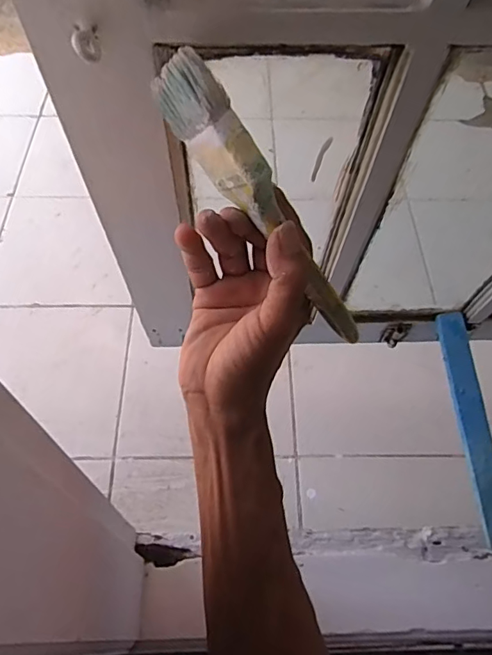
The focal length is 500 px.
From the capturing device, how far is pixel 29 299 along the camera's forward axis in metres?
1.068

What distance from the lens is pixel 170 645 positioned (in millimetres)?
500

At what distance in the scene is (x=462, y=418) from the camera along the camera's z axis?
576 millimetres

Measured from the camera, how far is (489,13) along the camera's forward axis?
255 mm

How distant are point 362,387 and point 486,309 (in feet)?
1.326

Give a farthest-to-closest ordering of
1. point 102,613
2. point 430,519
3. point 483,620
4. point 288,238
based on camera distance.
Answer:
point 430,519
point 483,620
point 102,613
point 288,238

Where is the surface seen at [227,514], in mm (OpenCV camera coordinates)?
(-12, 118, 315)

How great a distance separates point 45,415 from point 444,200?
40.19 inches

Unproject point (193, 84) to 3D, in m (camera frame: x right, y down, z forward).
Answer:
(-0.025, -0.119, 0.245)

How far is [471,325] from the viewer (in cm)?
62.3

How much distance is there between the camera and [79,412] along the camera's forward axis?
931 mm

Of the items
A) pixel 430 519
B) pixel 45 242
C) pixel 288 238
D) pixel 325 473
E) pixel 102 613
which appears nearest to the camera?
pixel 288 238

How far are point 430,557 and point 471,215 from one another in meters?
0.898

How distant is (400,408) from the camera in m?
0.922

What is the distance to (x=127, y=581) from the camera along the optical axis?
46.8 centimetres

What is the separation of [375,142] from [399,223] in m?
0.925

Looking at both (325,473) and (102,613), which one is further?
(325,473)

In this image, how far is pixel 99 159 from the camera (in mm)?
337

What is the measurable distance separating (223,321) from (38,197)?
3.507 ft

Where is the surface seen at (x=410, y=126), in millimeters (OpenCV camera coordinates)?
(108, -132, 329)

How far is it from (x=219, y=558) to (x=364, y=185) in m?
0.279

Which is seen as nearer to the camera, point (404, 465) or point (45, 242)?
point (404, 465)

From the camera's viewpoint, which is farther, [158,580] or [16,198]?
[16,198]
